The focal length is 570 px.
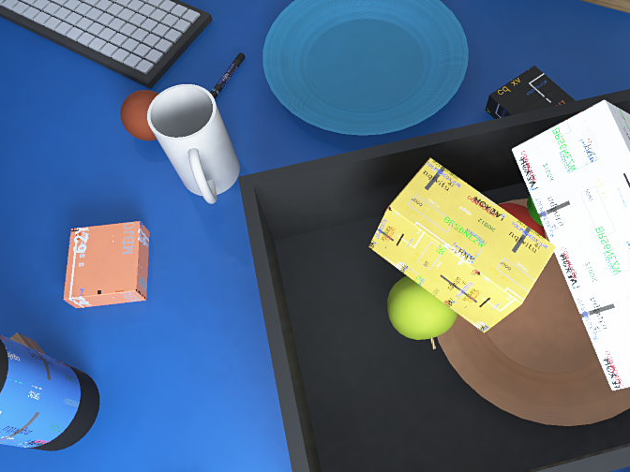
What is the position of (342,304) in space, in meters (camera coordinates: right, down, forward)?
(0.028, 0.069, 0.568)

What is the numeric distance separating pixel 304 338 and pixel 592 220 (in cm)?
28.5

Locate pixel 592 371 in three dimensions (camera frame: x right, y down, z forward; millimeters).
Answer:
(258, 126, 511)

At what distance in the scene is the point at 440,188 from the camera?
1.450 ft

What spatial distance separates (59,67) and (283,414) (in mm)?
561

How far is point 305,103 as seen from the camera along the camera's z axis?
0.665 meters

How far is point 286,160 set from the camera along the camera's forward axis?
651 millimetres

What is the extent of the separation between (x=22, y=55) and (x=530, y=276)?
2.256 ft

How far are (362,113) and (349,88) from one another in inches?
1.72

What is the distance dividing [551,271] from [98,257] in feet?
1.502

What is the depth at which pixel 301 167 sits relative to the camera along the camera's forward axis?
1.653 ft

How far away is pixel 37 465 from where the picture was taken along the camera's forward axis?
0.534m

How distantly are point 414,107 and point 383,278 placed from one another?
21.2 cm

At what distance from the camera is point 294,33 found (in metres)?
0.715

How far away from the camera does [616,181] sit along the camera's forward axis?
402mm

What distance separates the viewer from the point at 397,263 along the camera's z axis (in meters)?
0.481

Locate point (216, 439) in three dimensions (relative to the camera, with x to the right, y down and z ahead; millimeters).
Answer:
(-90, 188, 528)

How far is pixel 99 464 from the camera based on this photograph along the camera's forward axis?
0.529m
